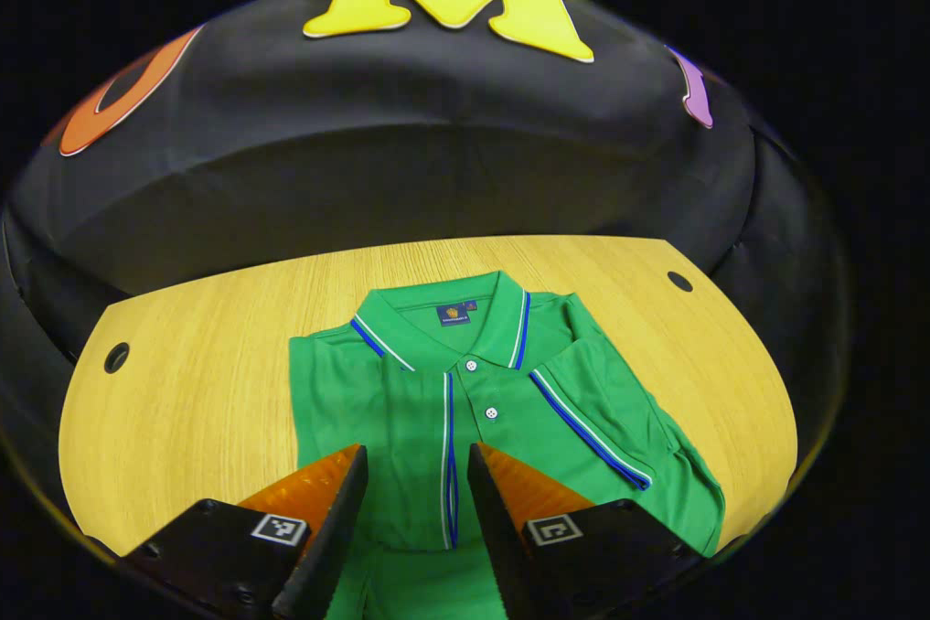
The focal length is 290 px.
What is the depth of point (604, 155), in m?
0.263
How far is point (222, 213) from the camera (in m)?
0.257
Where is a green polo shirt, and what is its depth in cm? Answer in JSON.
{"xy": [469, 359], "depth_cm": 23.4}
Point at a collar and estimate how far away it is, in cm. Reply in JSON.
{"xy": [379, 323], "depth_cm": 26.1}
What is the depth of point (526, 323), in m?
0.261
